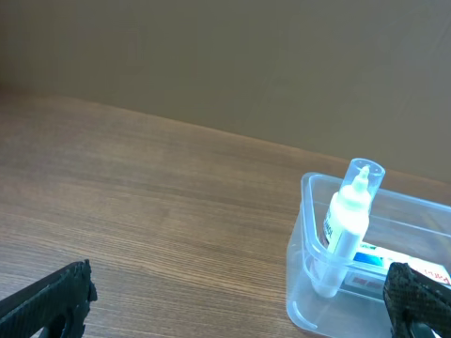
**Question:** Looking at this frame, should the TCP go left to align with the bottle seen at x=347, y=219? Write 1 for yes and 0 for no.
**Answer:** 0

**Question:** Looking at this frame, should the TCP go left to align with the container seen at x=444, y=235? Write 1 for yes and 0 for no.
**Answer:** 0

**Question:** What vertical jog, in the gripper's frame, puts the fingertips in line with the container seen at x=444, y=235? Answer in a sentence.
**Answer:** The up/down offset of the container seen at x=444, y=235 from the tool axis, in the end effector's frame, is 13.9 cm down.

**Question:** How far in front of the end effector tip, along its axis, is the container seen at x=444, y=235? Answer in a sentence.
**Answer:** Depth-wise, along the approach, the container seen at x=444, y=235 lies in front of the fingers by 19.8 cm.

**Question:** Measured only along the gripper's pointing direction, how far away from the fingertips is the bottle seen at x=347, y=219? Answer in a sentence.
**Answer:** Looking down the gripper's axis, the fingertips are behind the bottle seen at x=347, y=219 by 14.1 cm.

